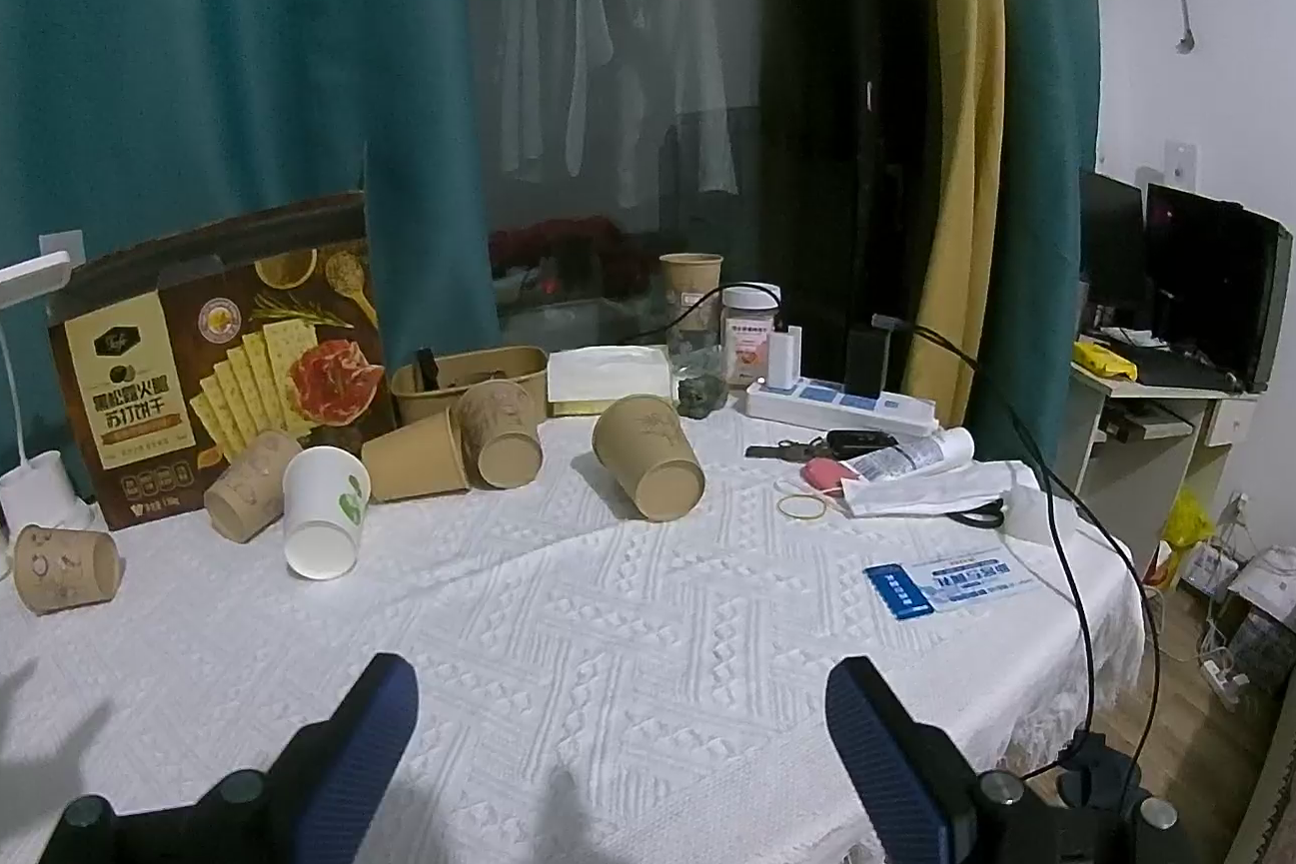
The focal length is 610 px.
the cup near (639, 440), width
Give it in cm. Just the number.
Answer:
6.0
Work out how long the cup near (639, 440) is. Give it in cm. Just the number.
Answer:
10.0
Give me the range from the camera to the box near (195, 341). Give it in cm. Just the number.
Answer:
43.3
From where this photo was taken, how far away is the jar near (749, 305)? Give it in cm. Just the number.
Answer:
63.3
